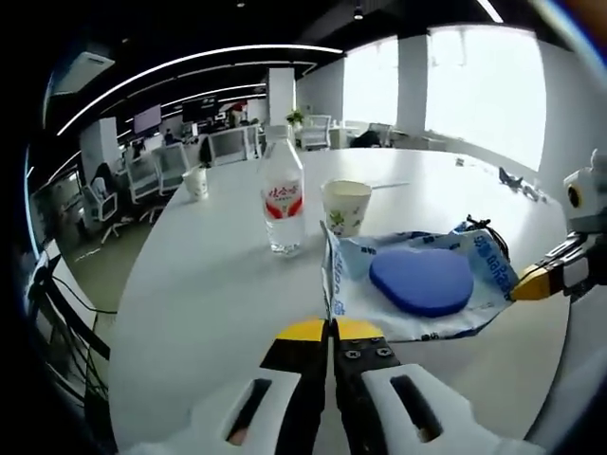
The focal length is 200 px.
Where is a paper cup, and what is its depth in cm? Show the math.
Location: (345, 207)
Opposite edges: (323, 209), (366, 209)
Size in the image = 366 - 323 = 43 px
Actual size ≈ 6.1 cm
Distance = focal length × actual size / size in the image = 200 × 6.1 / 43 = 28.4 cm
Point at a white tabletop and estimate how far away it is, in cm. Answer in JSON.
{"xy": [209, 294], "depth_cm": 21.7}
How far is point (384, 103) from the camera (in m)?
2.860
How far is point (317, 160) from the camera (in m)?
0.783
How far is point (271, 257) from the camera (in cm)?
28.2
